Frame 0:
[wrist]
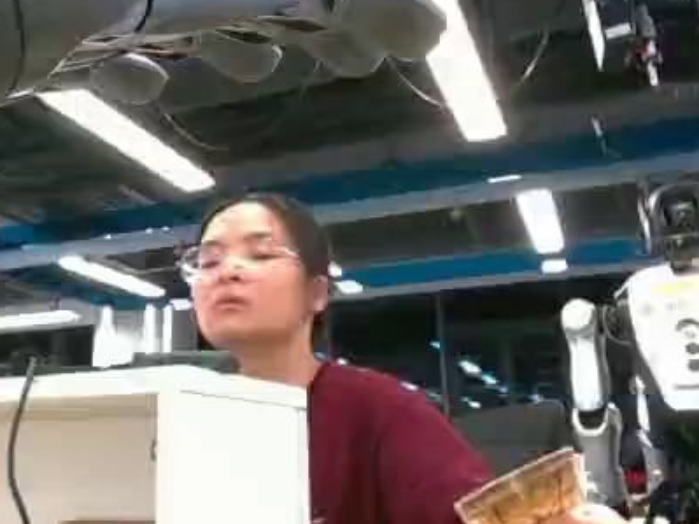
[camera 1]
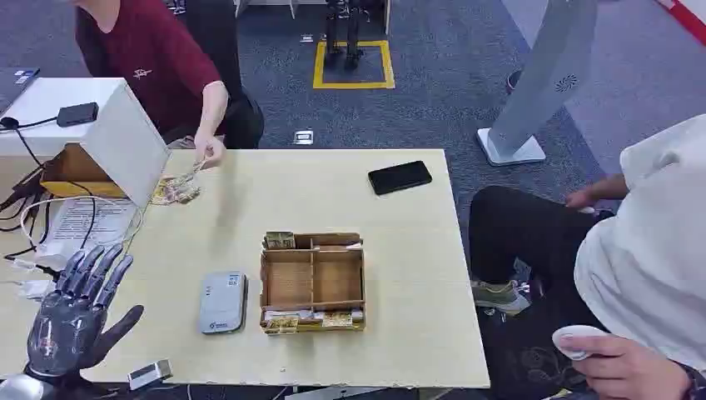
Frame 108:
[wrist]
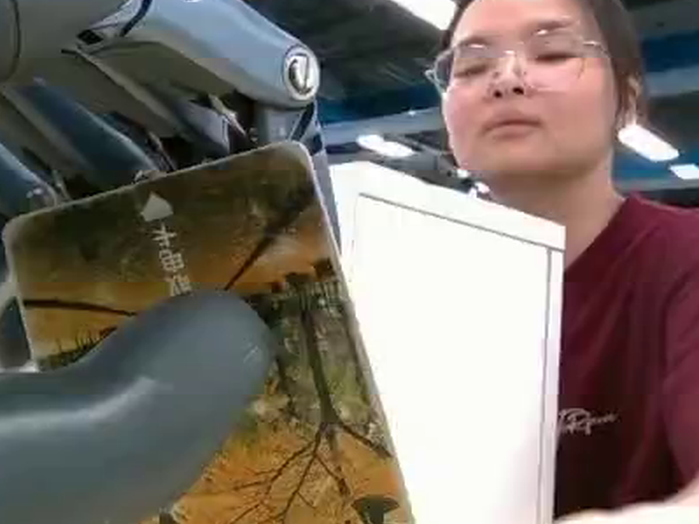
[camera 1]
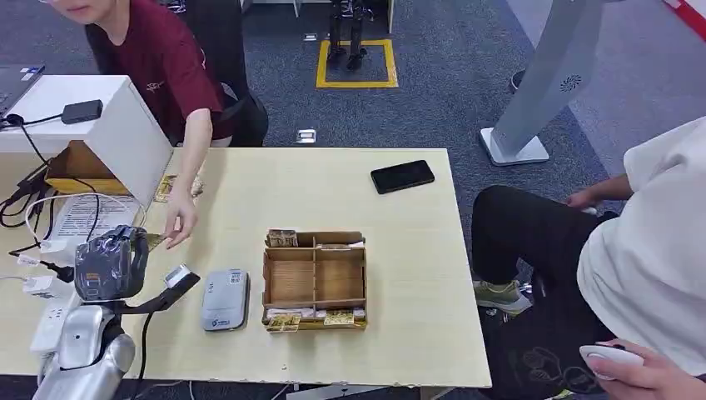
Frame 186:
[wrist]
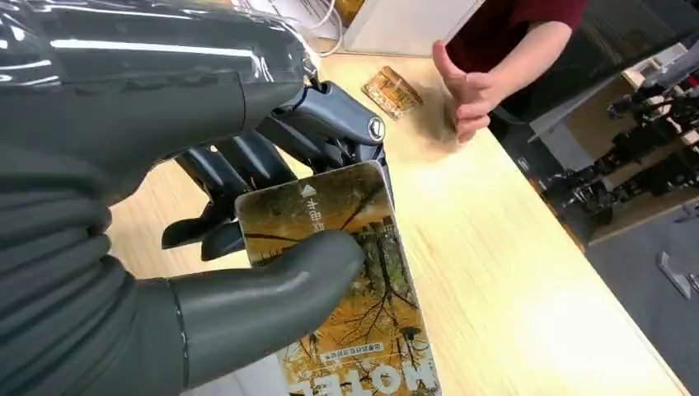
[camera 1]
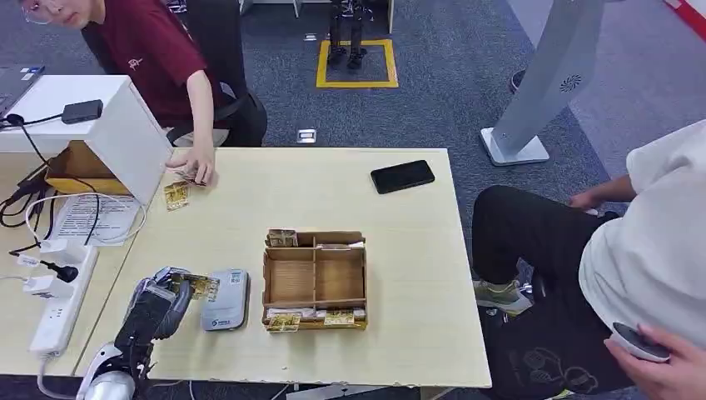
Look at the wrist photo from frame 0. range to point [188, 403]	50.4 cm.
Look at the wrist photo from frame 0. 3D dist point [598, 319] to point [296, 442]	175.7 cm.
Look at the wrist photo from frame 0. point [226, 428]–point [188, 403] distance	5.2 cm.
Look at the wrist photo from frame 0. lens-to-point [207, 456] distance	52.4 cm.
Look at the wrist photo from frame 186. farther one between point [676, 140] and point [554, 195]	Point [554, 195].
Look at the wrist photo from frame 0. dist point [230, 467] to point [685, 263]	190.5 cm.
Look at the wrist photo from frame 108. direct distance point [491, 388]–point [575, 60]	32.9 cm.
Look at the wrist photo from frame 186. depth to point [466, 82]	45.2 cm.
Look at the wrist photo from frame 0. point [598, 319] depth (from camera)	223.5 cm.
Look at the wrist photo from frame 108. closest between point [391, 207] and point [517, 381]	Point [391, 207].
